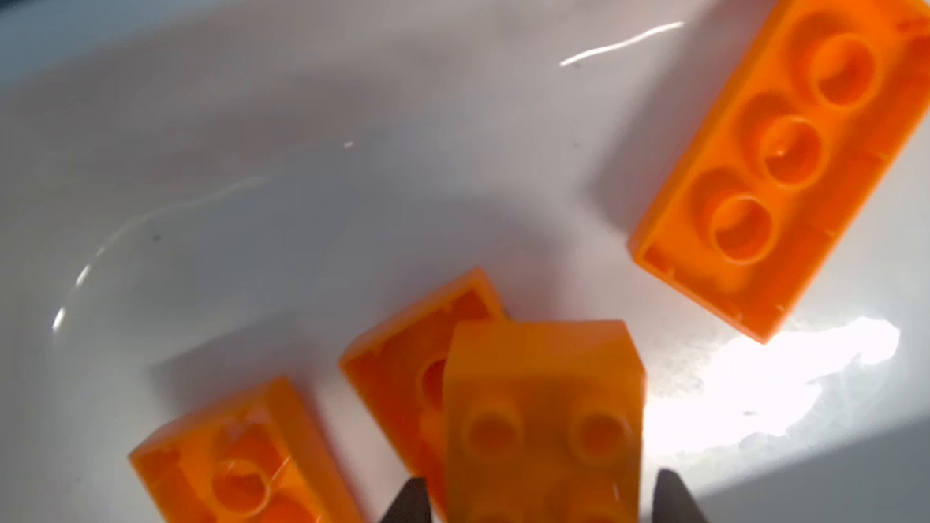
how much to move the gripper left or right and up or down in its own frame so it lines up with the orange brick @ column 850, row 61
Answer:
right by 5.9 cm and up by 6.3 cm
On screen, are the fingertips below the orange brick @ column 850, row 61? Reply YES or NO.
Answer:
YES
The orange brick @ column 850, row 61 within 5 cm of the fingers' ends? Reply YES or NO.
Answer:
NO
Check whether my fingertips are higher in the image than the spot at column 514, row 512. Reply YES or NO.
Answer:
YES
